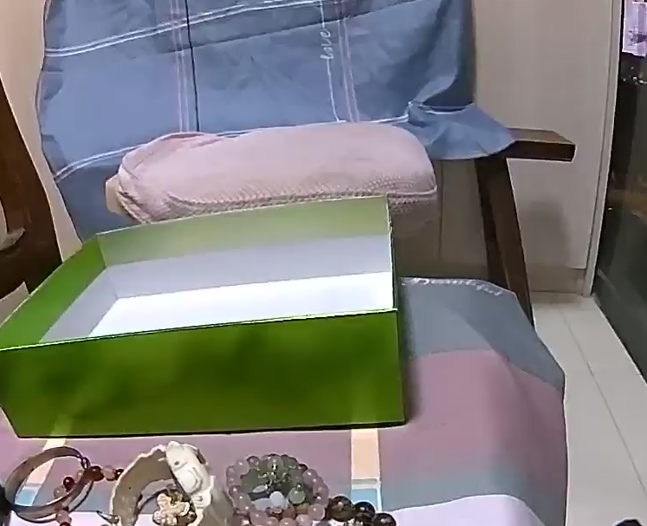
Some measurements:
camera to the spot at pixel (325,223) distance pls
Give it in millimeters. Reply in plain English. 459 mm from the camera.
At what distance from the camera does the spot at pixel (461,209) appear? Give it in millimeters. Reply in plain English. That's 1250 mm.
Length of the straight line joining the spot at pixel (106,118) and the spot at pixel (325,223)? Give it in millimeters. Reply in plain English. Just about 824 mm.
